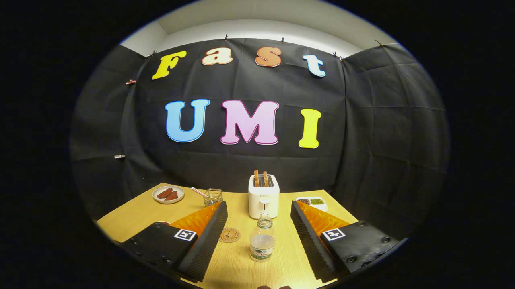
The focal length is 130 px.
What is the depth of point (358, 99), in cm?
70.5
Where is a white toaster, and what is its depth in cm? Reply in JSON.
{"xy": [263, 196], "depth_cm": 46.2}
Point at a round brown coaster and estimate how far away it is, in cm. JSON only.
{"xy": [229, 236], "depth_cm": 35.7}
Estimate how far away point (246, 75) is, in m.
0.737
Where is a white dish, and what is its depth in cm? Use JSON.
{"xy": [159, 190], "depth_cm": 59.0}
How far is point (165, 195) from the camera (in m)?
0.549
